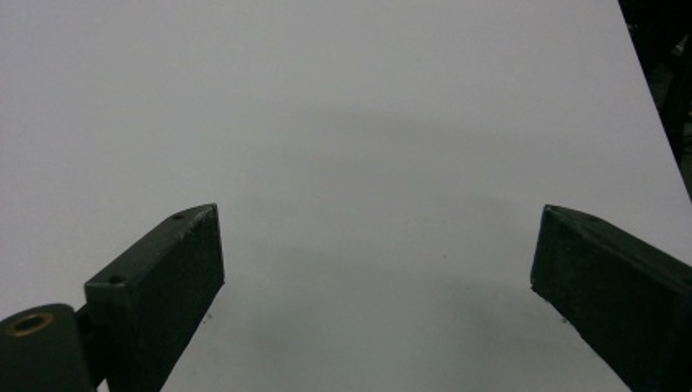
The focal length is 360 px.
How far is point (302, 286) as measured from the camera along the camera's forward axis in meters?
0.115

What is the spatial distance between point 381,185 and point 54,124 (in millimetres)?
140

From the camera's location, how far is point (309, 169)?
0.139 meters

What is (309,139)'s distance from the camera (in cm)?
14.6

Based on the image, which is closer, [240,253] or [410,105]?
[240,253]

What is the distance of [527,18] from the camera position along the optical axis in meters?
0.192

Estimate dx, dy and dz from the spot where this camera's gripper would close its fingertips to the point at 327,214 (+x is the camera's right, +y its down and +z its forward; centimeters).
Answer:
(-1.5, 0.0, 1.6)

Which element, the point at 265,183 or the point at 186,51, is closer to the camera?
the point at 265,183

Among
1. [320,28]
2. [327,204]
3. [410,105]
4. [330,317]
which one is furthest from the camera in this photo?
[320,28]

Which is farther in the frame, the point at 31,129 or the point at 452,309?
the point at 31,129

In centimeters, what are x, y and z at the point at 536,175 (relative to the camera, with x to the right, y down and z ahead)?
(7.5, -0.8, 13.9)

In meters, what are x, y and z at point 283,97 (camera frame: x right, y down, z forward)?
(-0.028, -0.044, 0.159)

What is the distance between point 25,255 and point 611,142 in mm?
225

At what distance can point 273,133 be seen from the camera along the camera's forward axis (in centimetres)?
14.8

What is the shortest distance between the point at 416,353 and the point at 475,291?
0.028 meters

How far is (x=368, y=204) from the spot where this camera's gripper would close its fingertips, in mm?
19

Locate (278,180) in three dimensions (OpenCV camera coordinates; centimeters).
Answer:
(-2.6, -0.6, 13.6)

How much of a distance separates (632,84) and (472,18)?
3.28 inches

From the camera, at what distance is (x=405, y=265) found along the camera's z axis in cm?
11.9

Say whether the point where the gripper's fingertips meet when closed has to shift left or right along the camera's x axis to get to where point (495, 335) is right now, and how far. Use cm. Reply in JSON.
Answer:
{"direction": "right", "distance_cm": 3.7}

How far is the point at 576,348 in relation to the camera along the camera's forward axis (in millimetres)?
106

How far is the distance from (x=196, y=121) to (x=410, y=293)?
0.111m

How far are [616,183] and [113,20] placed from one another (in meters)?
0.251

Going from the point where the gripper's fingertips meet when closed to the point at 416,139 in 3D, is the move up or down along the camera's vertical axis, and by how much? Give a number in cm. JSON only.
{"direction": "up", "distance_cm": 3.0}

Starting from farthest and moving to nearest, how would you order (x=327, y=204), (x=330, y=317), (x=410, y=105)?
(x=410, y=105) → (x=327, y=204) → (x=330, y=317)

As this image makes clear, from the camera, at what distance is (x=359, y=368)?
4.05 inches

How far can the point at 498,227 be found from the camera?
0.127 metres
